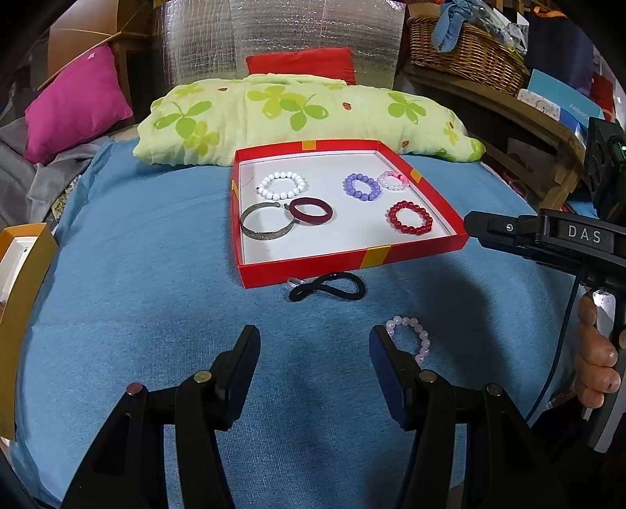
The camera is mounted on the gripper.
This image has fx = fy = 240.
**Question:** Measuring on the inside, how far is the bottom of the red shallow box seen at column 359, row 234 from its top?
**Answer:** 2.4 cm

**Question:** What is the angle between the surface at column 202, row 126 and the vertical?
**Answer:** 47 degrees

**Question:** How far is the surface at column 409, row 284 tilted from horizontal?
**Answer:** 0 degrees

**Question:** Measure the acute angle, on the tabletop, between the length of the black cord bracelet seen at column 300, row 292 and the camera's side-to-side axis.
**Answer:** 3 degrees

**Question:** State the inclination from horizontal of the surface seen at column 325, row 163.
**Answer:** 1 degree

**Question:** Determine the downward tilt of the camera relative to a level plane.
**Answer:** 47 degrees

